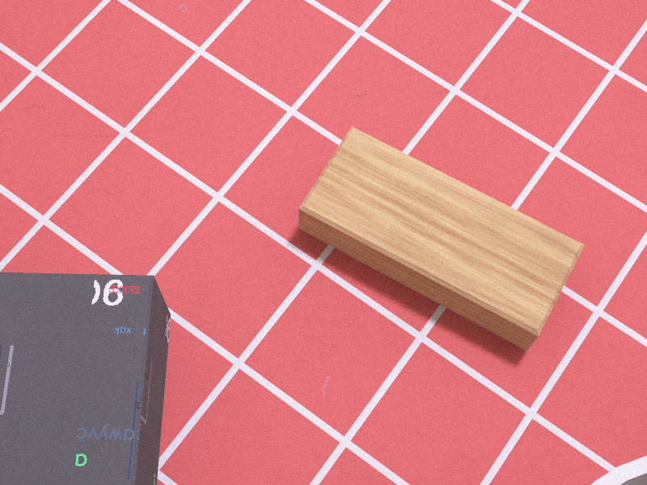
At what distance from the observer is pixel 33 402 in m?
0.26

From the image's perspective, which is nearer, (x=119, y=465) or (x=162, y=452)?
(x=119, y=465)

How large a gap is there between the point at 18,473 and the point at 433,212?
0.14m

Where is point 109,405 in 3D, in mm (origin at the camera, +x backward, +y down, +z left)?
(-255, 43, 57)

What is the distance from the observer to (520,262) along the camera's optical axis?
293mm

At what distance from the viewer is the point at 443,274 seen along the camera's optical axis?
0.955ft

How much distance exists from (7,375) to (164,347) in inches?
1.98

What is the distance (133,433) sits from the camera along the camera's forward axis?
253 mm

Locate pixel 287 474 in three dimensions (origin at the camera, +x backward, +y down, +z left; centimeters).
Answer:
(-28.6, 6.9, 1.1)

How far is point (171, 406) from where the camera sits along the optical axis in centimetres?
29.3

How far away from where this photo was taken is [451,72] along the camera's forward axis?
0.34m

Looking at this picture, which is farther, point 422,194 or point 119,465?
point 422,194

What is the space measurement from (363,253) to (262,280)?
34mm

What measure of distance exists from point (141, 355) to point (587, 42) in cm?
19.6

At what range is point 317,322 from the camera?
0.30 meters

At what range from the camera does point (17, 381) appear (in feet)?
0.84

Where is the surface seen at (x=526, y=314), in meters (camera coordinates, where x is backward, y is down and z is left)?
(-0.287, 0.021, -0.061)

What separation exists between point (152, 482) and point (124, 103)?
0.13 meters

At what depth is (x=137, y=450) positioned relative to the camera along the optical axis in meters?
0.25

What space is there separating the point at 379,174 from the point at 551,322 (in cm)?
7.2

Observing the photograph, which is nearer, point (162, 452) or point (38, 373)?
point (38, 373)
